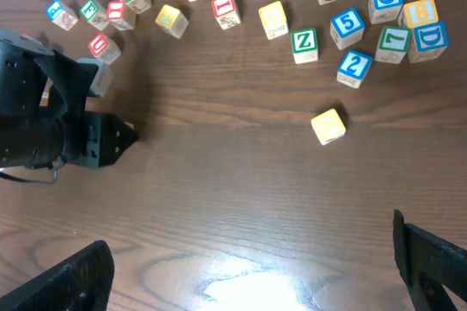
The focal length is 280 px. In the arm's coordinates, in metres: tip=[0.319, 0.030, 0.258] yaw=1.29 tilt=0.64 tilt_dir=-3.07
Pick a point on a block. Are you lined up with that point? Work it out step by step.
Block: pixel (355, 64)
Spot straight below the gripper: (299, 216)
Error right in the picture ≈ 0.073 m
Error up in the picture ≈ 0.177 m
Picture right, in the arm's axes = (cos(yaw), sin(yaw)) = (cos(1.29), sin(1.29)) = (0.277, 0.961)
Picture up, in the arm's axes = (-sin(yaw), cos(yaw)) = (-0.961, 0.277)
Move = error right * picture right + error up * picture up = 0.073 * (0.277, 0.961) + 0.177 * (-0.961, 0.277) = (-0.150, 0.119) m
Target = tip + move = (0.319, 0.030) + (-0.150, 0.119) = (0.169, 0.149) m
Length of the move = sqrt((-0.150)^2 + 0.119^2) = 0.191 m
Lined up (within 0.02 m)? 0.191 >= 0.02, so no
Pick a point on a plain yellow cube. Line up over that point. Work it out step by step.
Plain yellow cube: pixel (329, 126)
Spot straight below the gripper: (299, 216)
Error right in the picture ≈ 0.039 m
Error up in the picture ≈ 0.105 m
Picture right, in the arm's axes = (cos(yaw), sin(yaw)) = (cos(1.29), sin(1.29)) = (0.277, 0.961)
Picture up, in the arm's axes = (-sin(yaw), cos(yaw)) = (-0.961, 0.277)
Move = error right * picture right + error up * picture up = 0.039 * (0.277, 0.961) + 0.105 * (-0.961, 0.277) = (-0.090, 0.067) m
Target = tip + move = (0.319, 0.030) + (-0.090, 0.067) = (0.229, 0.097) m
Length of the move = sqrt((-0.090)^2 + 0.067^2) = 0.112 m
Already lined up (within 0.02 m)? 0.112 >= 0.02, so no
